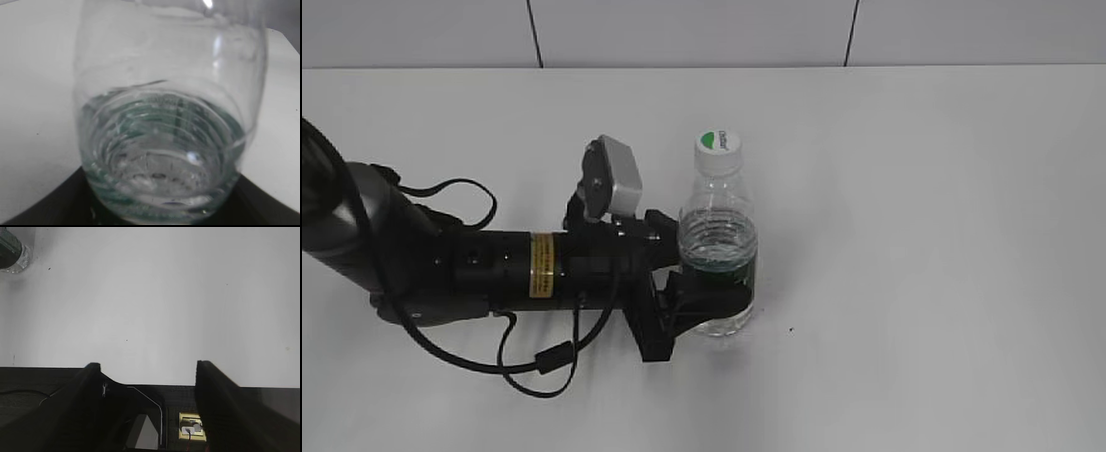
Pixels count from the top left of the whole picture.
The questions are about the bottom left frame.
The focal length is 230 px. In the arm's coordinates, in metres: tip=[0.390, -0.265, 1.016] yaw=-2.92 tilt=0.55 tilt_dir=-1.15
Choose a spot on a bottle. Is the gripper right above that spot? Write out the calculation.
Bottle: pixel (12, 255)
Spot straight below the gripper: (164, 363)
Gap right in the image ~ -0.228 m
Gap up in the image ~ 0.166 m
Image right, in the arm's axes = (cos(yaw), sin(yaw)) = (cos(-2.92), sin(-2.92)) = (-0.976, -0.220)
Image up, in the arm's axes = (-sin(yaw), cos(yaw)) = (0.220, -0.976)
Move = gap right * image right + gap up * image up = -0.228 * (-0.976, -0.220) + 0.166 * (0.220, -0.976) = (0.259, -0.112) m
New position = tip + move = (0.390, -0.265) + (0.259, -0.112) = (0.649, -0.377) m
Distance to move = sqrt(0.259**2 + (-0.112)**2) = 0.282 m
Lined up (within 0.02 m)? 0.282 >= 0.02, so no
